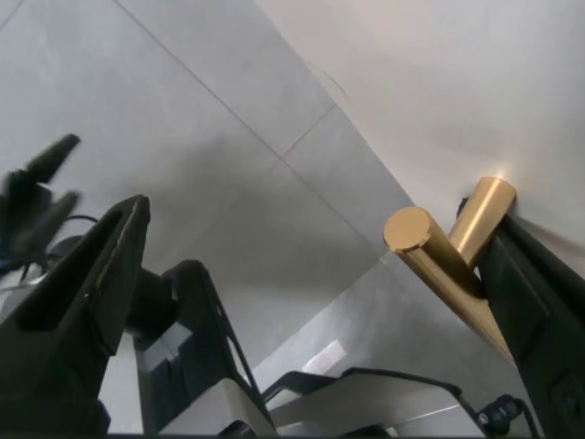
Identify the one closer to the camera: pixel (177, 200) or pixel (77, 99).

pixel (77, 99)

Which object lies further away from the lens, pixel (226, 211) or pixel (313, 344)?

pixel (313, 344)

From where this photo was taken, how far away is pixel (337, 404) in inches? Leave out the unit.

23.2

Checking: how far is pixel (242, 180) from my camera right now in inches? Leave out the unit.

28.3

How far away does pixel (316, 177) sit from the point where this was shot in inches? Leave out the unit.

29.8

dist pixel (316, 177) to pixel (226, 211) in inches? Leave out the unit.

7.1

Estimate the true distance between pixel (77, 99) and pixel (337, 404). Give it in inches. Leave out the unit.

23.1

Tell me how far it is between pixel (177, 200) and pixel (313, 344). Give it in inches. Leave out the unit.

20.8

